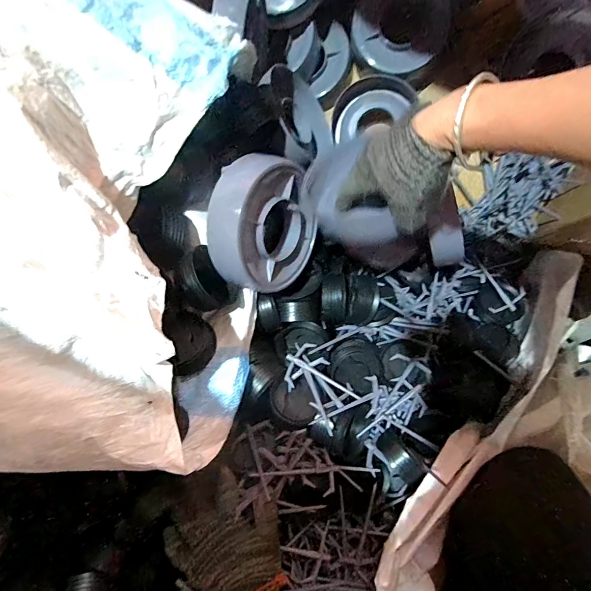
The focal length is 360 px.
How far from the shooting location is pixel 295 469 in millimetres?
448

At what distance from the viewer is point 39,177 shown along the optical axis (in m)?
0.310

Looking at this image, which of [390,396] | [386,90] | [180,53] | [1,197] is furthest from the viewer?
[386,90]

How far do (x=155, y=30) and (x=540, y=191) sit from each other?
1.859 ft

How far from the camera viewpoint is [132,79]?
36.1cm

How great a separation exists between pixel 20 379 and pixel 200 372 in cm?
17.6

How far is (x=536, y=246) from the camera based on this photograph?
550 millimetres

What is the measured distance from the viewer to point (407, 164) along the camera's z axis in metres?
0.292

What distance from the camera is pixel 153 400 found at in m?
0.338

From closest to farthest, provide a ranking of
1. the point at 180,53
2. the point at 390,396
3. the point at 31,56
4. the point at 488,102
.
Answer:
the point at 488,102
the point at 31,56
the point at 180,53
the point at 390,396

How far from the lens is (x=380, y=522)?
48.3 centimetres

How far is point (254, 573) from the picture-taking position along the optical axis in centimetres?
41.1

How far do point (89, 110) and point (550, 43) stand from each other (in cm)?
63.5

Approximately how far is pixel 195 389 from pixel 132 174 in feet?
0.802

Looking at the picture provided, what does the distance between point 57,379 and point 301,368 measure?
0.274m

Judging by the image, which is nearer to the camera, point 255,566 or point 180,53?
point 180,53

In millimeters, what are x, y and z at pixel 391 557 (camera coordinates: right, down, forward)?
(120, 327, 416)

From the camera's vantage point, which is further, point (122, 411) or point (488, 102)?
point (122, 411)

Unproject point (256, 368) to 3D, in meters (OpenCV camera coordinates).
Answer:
(-0.050, 0.098, 0.470)

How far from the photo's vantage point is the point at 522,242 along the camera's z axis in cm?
56.8

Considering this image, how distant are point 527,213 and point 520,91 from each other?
1.278 feet

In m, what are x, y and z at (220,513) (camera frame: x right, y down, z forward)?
(-0.093, 0.276, 0.441)

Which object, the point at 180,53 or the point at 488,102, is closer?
the point at 488,102
